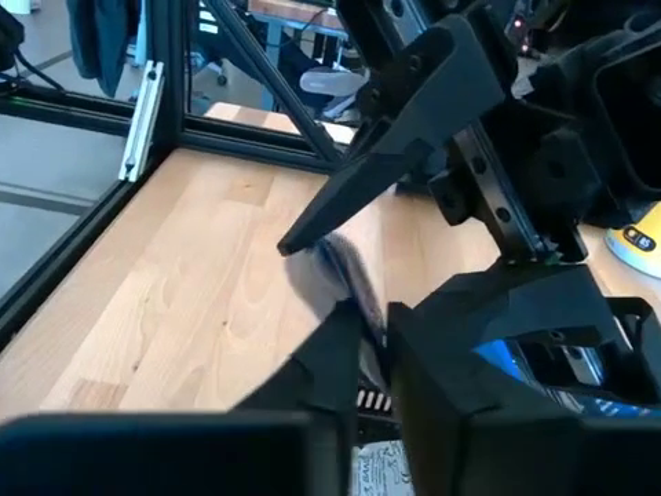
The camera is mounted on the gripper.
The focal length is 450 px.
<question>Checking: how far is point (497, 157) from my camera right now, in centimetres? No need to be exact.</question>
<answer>about 16 cm</answer>
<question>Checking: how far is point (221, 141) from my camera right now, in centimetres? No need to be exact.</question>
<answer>about 60 cm</answer>
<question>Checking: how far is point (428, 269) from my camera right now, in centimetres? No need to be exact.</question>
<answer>about 48 cm</answer>
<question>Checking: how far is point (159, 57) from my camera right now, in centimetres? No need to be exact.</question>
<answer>about 54 cm</answer>
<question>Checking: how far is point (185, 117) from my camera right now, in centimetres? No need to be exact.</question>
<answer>about 60 cm</answer>
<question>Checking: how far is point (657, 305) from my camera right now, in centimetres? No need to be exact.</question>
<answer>about 50 cm</answer>
